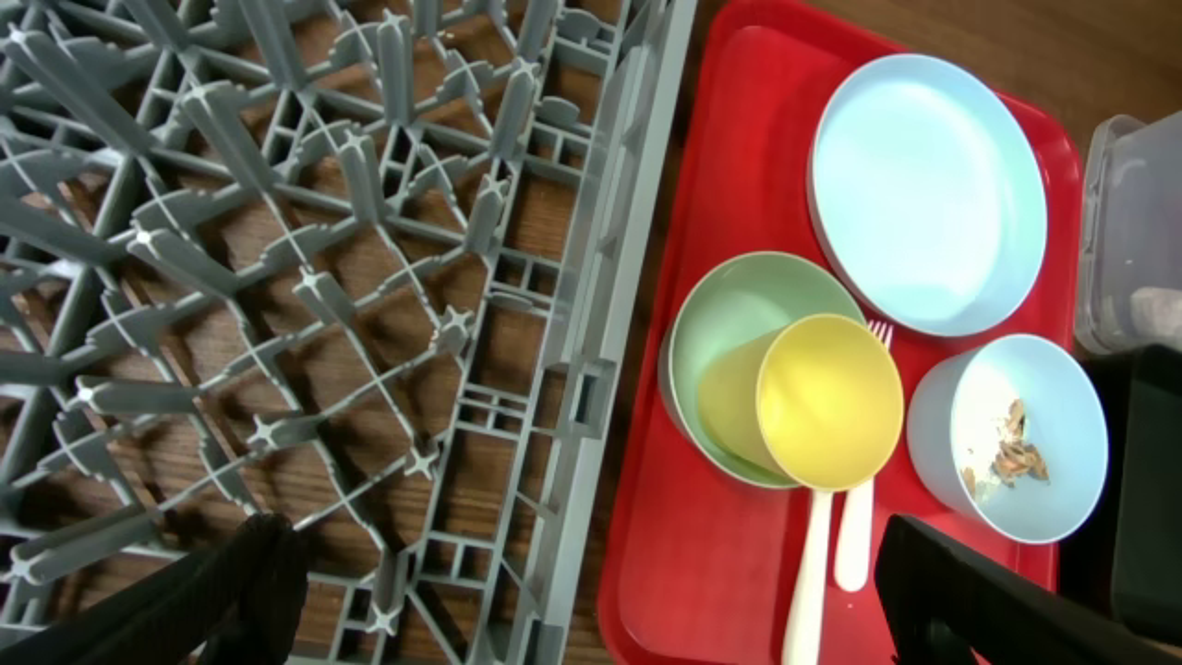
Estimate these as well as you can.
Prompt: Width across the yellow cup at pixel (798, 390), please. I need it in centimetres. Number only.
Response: 8.5

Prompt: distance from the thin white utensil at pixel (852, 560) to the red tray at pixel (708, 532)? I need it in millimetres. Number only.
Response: 90

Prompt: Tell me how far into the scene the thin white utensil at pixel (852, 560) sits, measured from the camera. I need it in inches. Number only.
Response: 13.6

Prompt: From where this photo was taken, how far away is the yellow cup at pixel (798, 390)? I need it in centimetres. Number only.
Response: 32.2

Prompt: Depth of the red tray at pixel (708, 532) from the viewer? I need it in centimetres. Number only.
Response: 33.2

